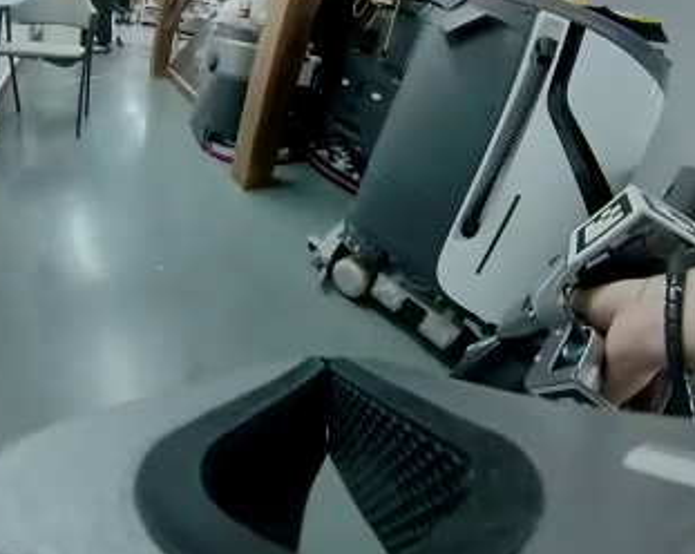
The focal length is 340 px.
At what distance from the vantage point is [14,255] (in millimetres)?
788

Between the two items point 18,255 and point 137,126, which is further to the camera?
point 137,126

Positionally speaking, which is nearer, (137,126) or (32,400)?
(32,400)

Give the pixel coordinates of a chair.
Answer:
[43, 43]

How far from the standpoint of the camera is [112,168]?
50.29 inches

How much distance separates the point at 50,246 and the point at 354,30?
5.612 feet

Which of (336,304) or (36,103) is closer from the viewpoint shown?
(336,304)

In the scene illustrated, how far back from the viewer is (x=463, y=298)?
95.2cm

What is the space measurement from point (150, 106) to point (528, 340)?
99.99 inches

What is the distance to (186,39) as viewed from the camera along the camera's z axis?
7.273ft

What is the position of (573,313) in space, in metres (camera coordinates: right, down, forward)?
(0.156, 0.031, 0.219)

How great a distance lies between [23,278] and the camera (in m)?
0.762

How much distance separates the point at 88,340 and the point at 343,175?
1457 millimetres

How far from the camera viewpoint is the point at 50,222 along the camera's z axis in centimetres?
93.5

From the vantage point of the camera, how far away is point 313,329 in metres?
1.059

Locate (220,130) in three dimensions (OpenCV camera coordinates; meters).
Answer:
(-0.667, -0.746, 1.564)

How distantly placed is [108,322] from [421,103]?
3.417 feet

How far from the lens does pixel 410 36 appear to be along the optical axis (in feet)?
4.160
